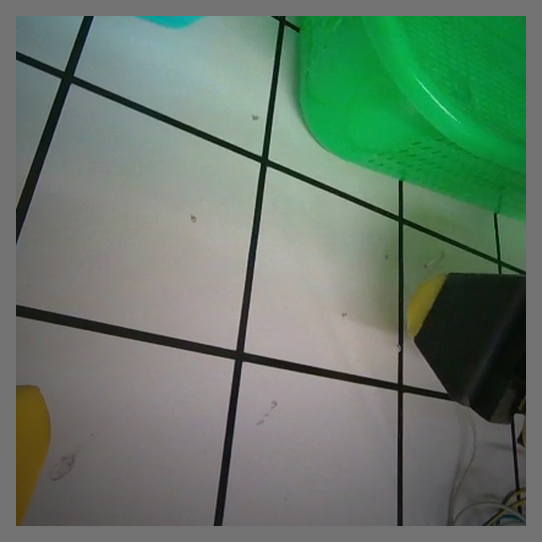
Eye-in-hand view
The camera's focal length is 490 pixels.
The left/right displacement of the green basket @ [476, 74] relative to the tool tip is 16.0 centimetres to the right.
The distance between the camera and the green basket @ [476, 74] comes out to 39.6 centimetres.
